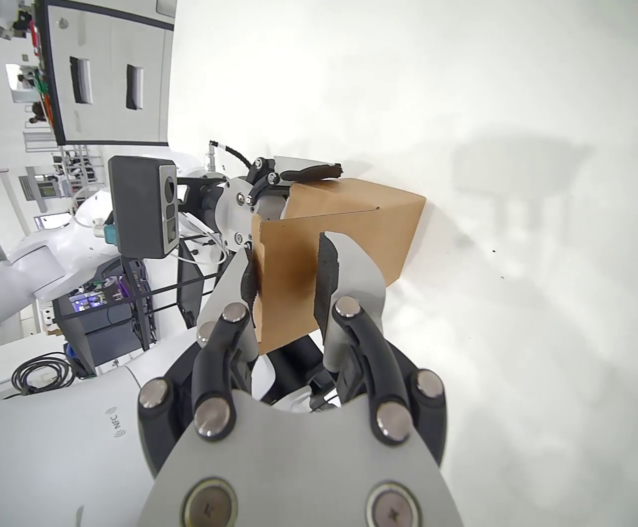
<question>From where this photo was taken, how far away is point [386, 225]?</question>
<answer>Approx. 16.7 cm</answer>
<question>Order point [393, 140] and point [244, 333] by distance to the camera: which is closest?</question>
<answer>Point [244, 333]</answer>
<question>is point [174, 55] behind point [462, 128] depth-wise
True or false?</question>
<answer>True</answer>
<question>What is the distance between point [174, 55] and point [393, 140], measured point to point?</question>
<answer>Approx. 51.7 cm</answer>
<question>depth of point [68, 322]</question>
<answer>Approx. 101.0 cm</answer>
